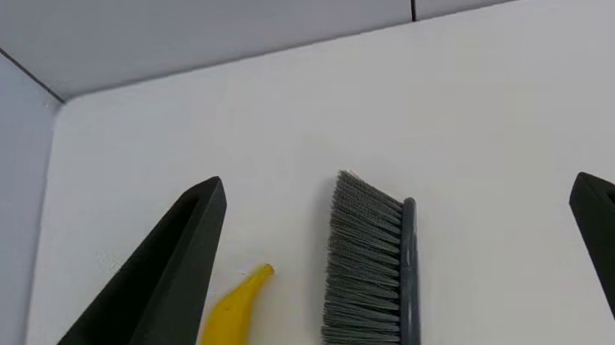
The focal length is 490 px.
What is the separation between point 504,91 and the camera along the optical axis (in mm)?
456

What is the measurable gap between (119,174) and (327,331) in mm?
295

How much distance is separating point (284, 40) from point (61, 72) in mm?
247

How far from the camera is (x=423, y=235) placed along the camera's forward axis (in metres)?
0.41

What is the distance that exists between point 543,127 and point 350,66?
20.6 cm

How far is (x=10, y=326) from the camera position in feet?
1.59

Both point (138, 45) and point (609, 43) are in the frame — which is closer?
point (609, 43)

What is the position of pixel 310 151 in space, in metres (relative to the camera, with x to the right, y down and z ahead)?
(0.004, -0.020, 0.484)

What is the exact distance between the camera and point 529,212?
0.39 metres

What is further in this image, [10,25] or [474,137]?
[10,25]

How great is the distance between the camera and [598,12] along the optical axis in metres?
0.47

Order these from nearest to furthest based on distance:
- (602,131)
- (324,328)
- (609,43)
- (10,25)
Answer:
(324,328) < (602,131) < (609,43) < (10,25)

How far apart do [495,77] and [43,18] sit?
1.452ft

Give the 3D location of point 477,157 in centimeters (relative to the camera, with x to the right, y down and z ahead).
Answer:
(15.6, -1.4, 43.2)

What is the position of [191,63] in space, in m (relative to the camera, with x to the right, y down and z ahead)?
(-0.125, -0.119, 0.568)

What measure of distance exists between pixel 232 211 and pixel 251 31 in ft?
0.64

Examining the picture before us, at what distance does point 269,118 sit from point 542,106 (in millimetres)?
269

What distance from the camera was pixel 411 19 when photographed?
527 millimetres

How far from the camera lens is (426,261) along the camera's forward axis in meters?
0.40

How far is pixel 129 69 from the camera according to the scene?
1.886 feet

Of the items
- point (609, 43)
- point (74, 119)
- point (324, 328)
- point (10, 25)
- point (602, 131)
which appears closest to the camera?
point (324, 328)

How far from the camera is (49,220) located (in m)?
0.53
